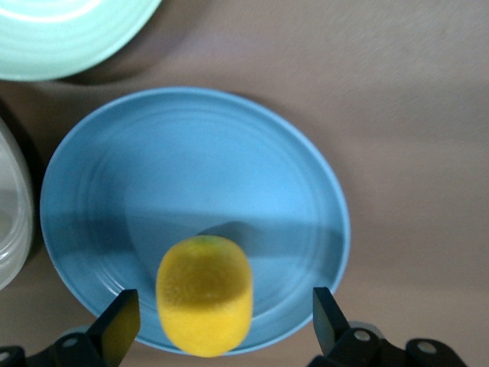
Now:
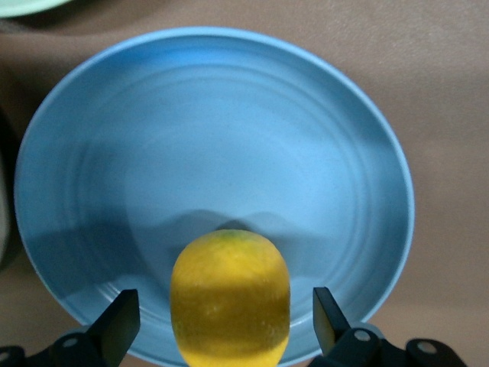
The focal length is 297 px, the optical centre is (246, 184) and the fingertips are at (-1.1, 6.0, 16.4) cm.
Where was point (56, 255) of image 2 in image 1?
[70, 253]
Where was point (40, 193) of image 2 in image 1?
[59, 204]
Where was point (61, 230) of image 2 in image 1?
[74, 233]
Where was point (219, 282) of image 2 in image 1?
[194, 279]
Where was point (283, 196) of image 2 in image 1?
[251, 210]
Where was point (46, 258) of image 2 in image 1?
[62, 256]
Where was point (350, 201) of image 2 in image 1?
[304, 213]
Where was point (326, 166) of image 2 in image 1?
[284, 185]
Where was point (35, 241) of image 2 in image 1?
[54, 241]
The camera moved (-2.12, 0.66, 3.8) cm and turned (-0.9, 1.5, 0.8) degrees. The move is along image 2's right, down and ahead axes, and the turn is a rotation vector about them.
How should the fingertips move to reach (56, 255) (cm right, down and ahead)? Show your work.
Same point in image 1: (70, 253)
Lens distortion: small
With the camera's turn undone = (70, 253) rotated by (0.9, -1.5, -0.8) degrees = (61, 252)
Disparity in x = 61 - 56 = 5 px, too small to triangulate
Depth ~ 16.1 cm
Right of the camera = (x - centre x) * depth / focal length = (56 - 246) * 16.1 / 297 = -10.3 cm
Down from the camera = (y - centre y) * depth / focal length = (255 - 184) * 16.1 / 297 = 3.8 cm
From the fingertips = (right, down, depth) - fingertips = (-10.3, 3.8, 16.1) - (-1.1, 6.0, 16.4) = (-9.2, -2.2, -0.3) cm
If I closed now, would that point be between the fingertips? no
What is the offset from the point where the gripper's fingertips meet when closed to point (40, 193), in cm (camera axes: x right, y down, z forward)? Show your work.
Same point in image 1: (59, 204)
Lens distortion: small
With the camera's turn undone = (59, 204) rotated by (0.9, -1.5, -0.8) degrees = (48, 202)
Disparity in y = 202 - 193 = 9 px, too small to triangulate
Depth ~ 14.4 cm
Right of the camera = (x - centre x) * depth / focal length = (40 - 246) * 14.4 / 297 = -10.0 cm
Down from the camera = (y - centre y) * depth / focal length = (193 - 184) * 14.4 / 297 = 0.4 cm
From the fingertips = (right, down, depth) - fingertips = (-10.0, 0.4, 14.4) - (-1.1, 6.0, 16.4) = (-8.9, -5.6, -2.0) cm
If I closed now, would that point be between the fingertips? no
